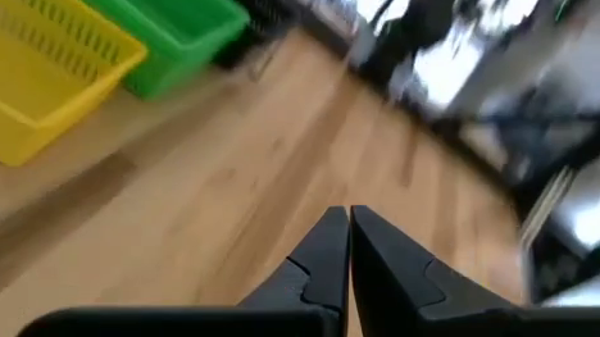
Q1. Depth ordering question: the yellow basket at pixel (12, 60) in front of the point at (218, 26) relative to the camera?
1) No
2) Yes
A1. 2)

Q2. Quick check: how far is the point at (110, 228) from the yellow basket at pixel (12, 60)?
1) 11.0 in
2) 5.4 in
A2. 2)

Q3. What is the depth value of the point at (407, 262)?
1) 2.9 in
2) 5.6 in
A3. 1)

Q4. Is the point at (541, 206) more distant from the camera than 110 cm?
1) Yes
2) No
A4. 2)

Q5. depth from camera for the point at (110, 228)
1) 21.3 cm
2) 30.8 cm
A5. 2)

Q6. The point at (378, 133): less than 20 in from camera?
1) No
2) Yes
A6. 1)

